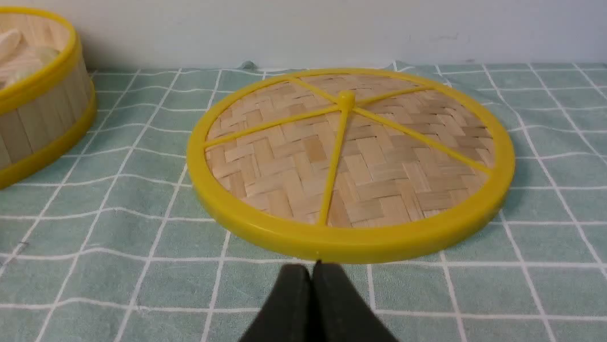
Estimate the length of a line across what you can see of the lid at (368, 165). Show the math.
True size ≈ 24.5 cm
Endpoints: (187, 165), (515, 165)
Size in the image = 515 - 187 = 328 px
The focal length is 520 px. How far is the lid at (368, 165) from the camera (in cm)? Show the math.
Distance from the camera = focal length * true size / size in the image = 520 * 24.5 / 328 = 38.8 cm
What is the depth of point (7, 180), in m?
0.416
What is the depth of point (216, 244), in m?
0.353
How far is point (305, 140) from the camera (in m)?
0.400
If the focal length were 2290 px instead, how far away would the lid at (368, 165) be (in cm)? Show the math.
Distance from the camera = focal length * true size / size in the image = 2290 * 24.5 / 328 = 171.1 cm
